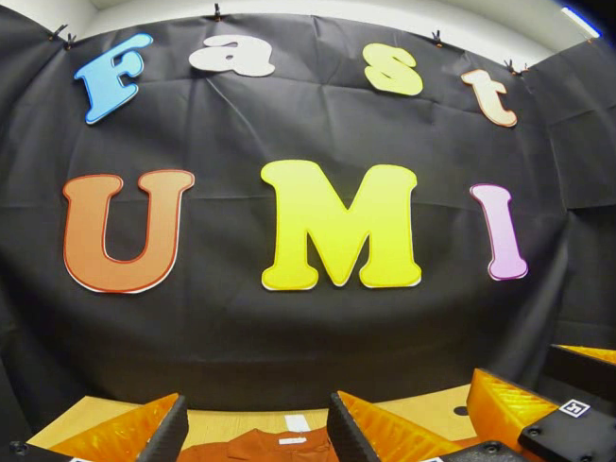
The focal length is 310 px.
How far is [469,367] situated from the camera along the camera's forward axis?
0.598 metres

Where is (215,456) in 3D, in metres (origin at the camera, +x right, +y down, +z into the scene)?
(-0.138, 0.419, 0.347)

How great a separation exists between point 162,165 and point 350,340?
581 millimetres

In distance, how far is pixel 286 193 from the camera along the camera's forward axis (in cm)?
60.1

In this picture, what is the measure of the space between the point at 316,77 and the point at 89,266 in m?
0.713

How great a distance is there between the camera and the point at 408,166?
66.7cm

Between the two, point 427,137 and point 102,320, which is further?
point 427,137

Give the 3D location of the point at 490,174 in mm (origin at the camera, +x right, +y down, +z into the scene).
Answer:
(462, -176, 651)

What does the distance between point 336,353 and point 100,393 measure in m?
0.564

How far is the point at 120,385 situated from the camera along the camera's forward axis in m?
0.488

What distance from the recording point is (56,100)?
54.2cm

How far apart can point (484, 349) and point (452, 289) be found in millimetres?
203

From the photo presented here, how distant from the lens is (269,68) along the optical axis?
628 mm

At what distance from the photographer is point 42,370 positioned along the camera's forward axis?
0.437 meters

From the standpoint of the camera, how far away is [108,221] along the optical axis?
537 millimetres

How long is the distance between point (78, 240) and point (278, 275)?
0.446m

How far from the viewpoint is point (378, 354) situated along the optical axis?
0.607m

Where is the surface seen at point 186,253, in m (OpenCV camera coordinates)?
(-0.234, 0.046, 0.549)

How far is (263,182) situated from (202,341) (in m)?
0.385

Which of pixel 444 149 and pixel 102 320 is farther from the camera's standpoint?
pixel 444 149
